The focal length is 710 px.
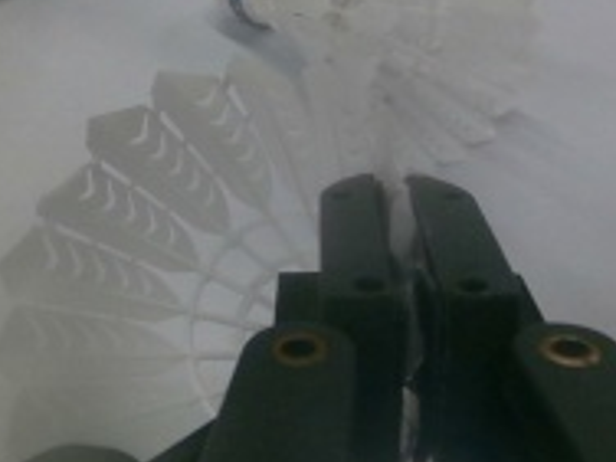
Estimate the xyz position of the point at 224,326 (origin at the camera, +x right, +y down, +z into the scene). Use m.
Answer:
(-0.020, 0.023, 0.177)

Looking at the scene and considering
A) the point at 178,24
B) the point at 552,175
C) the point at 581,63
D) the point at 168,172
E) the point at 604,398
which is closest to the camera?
the point at 604,398

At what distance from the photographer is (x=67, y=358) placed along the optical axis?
0.181 metres

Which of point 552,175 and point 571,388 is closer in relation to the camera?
point 571,388

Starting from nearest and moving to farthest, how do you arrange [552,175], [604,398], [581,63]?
1. [604,398]
2. [552,175]
3. [581,63]

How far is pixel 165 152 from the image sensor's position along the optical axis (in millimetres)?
175

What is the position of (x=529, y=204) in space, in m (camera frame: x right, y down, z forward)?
(0.063, -0.008, 0.200)

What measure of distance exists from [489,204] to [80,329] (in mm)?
115

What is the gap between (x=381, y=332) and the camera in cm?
8.1

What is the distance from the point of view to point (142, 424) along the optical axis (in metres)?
0.172

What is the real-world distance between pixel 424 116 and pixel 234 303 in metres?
0.087

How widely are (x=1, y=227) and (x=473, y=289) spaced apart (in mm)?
168

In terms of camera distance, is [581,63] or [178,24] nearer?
[581,63]

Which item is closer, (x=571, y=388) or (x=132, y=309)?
(x=571, y=388)

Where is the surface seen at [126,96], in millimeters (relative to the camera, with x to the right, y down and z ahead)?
(-61, -45, 239)

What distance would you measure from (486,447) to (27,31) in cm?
24.3

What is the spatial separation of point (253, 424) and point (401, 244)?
4.0cm

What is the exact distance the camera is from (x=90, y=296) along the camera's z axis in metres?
0.178

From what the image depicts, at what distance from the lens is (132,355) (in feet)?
0.583

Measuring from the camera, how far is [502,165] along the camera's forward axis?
21.0 centimetres

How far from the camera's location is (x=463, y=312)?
0.078 meters

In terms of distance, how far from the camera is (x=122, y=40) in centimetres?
25.7

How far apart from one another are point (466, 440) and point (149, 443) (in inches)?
4.19
